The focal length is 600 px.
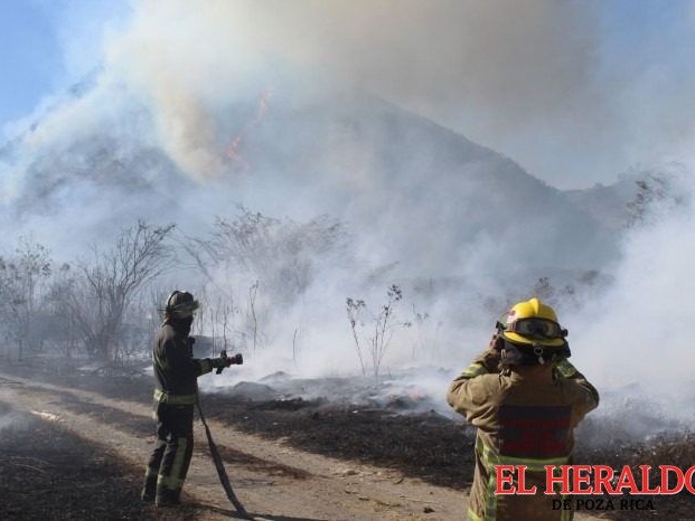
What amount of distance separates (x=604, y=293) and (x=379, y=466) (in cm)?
1141

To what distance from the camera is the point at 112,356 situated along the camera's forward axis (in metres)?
23.2

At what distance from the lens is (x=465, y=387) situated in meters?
2.96

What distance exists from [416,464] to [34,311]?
89.7 ft

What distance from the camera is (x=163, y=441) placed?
18.4ft

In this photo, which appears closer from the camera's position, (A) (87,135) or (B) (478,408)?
(B) (478,408)

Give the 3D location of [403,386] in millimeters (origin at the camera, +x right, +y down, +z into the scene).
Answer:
(1277, 2880, 13812)

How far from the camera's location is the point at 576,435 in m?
8.67

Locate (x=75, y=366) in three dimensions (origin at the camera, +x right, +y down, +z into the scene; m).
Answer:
(-9.94, 3.87, 21.82)

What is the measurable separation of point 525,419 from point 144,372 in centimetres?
1877

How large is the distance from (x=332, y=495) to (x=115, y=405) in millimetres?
8547

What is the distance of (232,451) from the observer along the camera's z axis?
8.85m

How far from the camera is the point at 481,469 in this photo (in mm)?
2958

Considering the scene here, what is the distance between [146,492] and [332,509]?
70.4 inches

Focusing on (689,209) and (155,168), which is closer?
(689,209)

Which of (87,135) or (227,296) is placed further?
(87,135)

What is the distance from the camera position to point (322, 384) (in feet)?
52.0

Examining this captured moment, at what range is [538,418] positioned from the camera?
9.09 ft

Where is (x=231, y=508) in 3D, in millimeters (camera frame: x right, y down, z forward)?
(-1094, 2329, 5638)

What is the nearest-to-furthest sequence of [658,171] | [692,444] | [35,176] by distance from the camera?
[692,444] < [658,171] < [35,176]

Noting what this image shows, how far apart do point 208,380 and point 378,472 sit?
35.7ft

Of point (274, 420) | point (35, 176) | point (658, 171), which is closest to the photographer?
point (274, 420)

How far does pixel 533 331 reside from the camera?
2.74 metres
